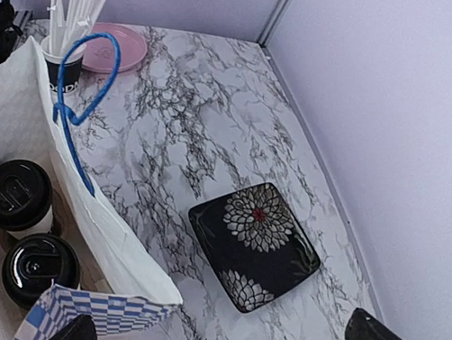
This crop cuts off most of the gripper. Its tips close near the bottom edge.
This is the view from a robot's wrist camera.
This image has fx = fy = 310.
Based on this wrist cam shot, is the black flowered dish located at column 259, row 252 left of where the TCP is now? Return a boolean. false
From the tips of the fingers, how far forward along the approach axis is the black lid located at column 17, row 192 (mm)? 197 millimeters
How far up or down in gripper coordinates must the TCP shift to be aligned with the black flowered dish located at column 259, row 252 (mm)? down: 253 millimeters
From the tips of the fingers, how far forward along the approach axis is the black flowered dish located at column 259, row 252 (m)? 0.348 meters
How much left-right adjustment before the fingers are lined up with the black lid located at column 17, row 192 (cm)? left: 22.4 centimeters
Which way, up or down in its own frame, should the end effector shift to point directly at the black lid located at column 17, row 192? down
